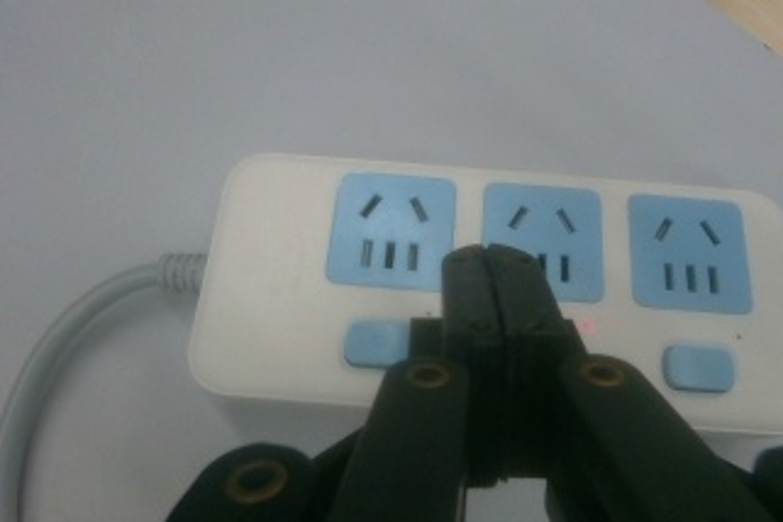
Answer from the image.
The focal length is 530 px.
Question: Longest visible extent of the blue switch button at [696, 367] in cm? A rough figure will do.
Answer: ~2 cm

Question: Find the true width of the blue switch button at [696, 367]. I need it in cm. A rough figure will do.
Answer: ~1 cm

